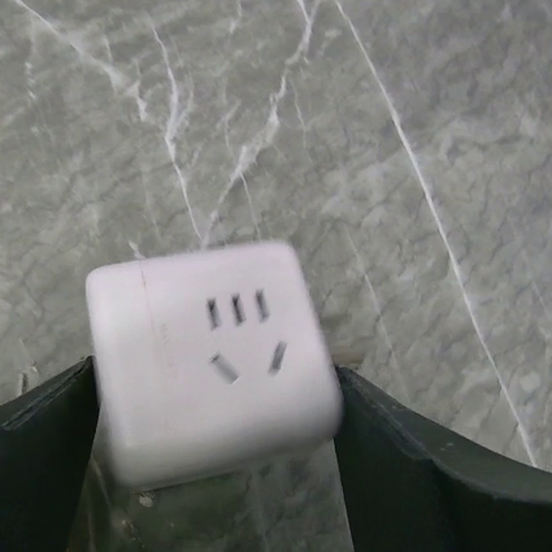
Measure the width of the white socket cube at (204,351) from the image. 2 inches
